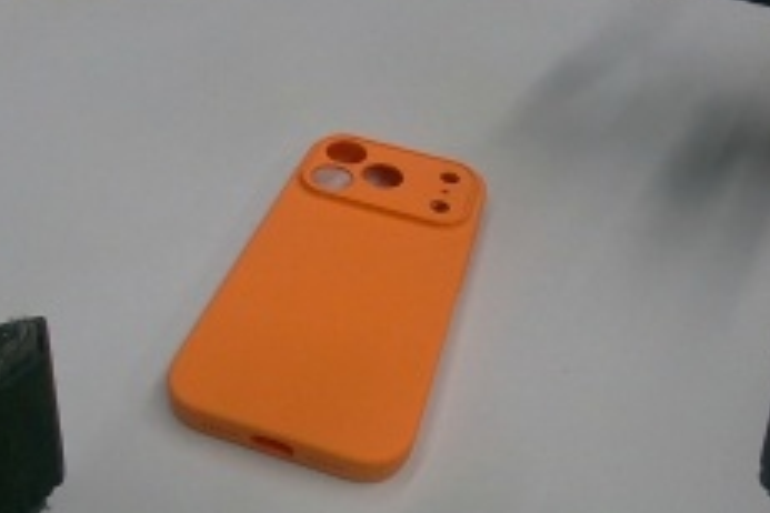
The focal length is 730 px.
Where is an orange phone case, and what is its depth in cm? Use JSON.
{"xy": [331, 304], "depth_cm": 23.7}
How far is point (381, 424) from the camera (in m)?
0.21
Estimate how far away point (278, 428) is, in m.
0.20
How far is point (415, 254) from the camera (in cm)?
25.8
